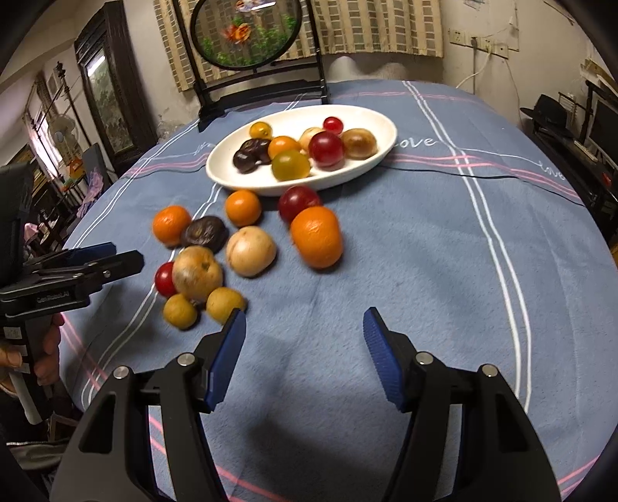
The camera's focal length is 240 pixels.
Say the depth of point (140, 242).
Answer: approx. 10.1 in
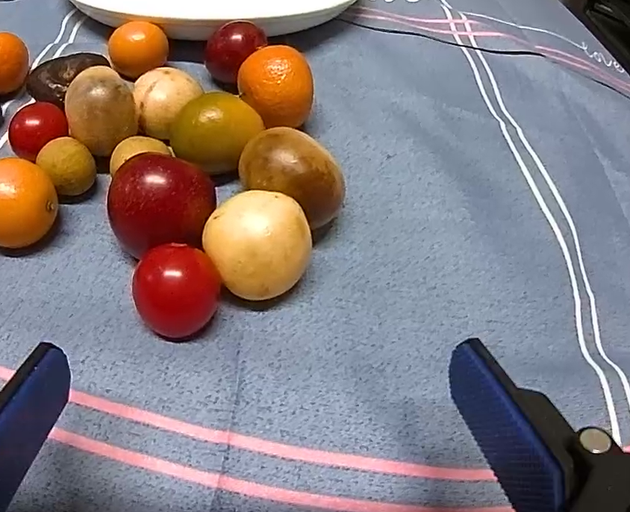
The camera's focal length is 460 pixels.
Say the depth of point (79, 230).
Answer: approx. 6.9 in
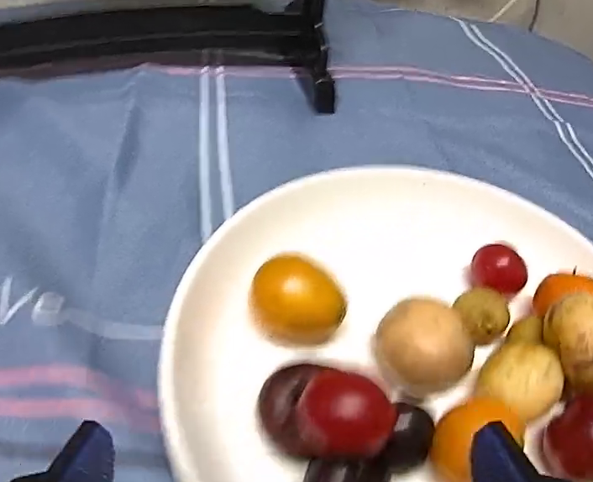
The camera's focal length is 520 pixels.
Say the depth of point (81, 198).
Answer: approx. 11.3 in
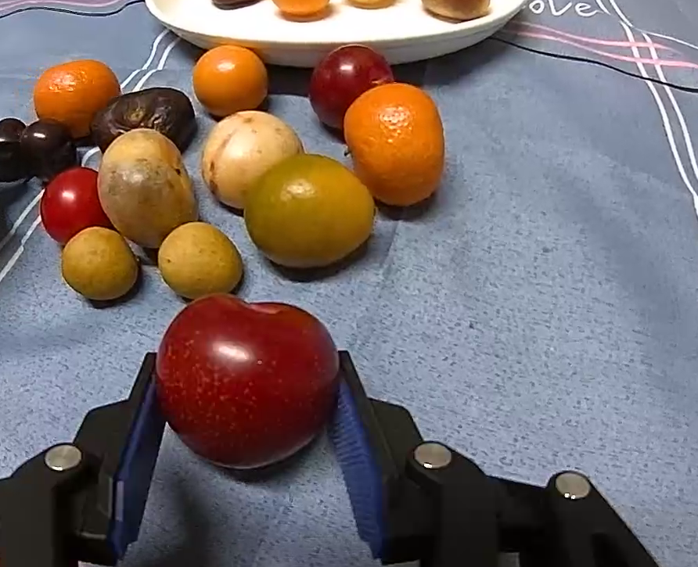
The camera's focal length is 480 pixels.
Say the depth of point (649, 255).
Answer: approx. 6.5 in
